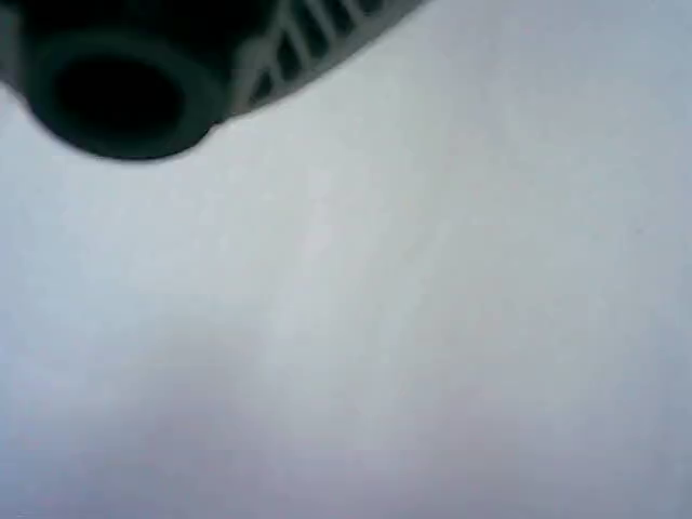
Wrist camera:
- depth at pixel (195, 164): 18.0 centimetres
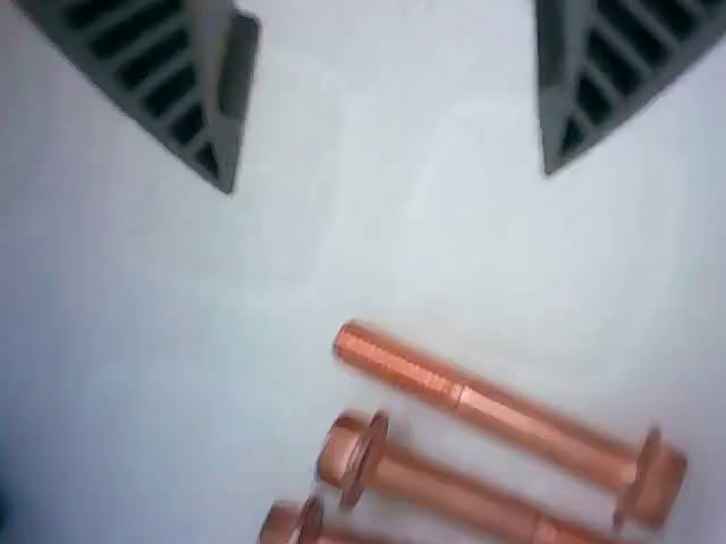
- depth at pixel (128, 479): 19.8 centimetres
